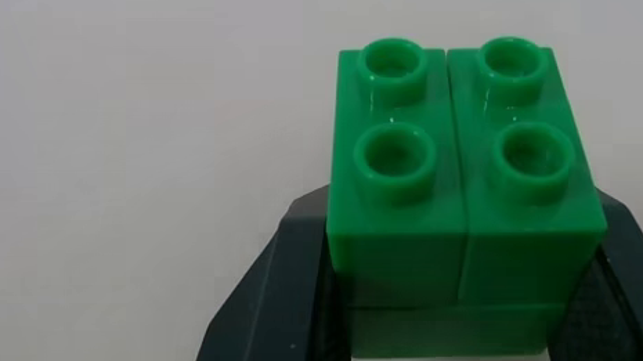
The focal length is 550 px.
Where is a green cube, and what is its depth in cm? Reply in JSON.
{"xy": [462, 191], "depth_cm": 6.9}
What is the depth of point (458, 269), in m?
0.070
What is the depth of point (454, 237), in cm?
6.6
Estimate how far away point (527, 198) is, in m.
0.066
